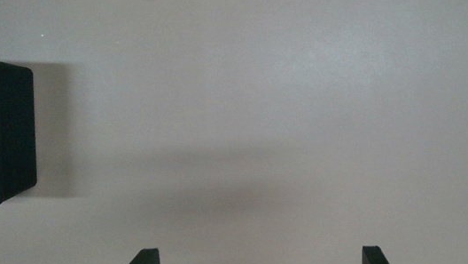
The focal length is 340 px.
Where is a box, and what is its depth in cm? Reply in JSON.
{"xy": [15, 131], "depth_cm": 56.3}
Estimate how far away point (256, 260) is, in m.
0.660
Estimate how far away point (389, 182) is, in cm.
64.5
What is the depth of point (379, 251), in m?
0.152
